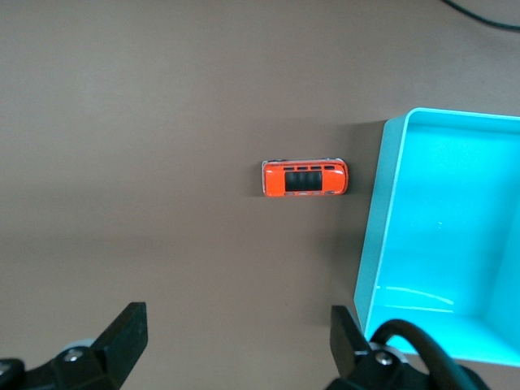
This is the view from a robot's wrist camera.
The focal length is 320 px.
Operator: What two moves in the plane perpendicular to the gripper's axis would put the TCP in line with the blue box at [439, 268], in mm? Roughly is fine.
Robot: Right by 295 millimeters, down by 92 millimeters
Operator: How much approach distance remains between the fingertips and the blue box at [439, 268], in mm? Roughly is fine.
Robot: 318 millimeters
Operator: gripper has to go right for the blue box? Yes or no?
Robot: Yes
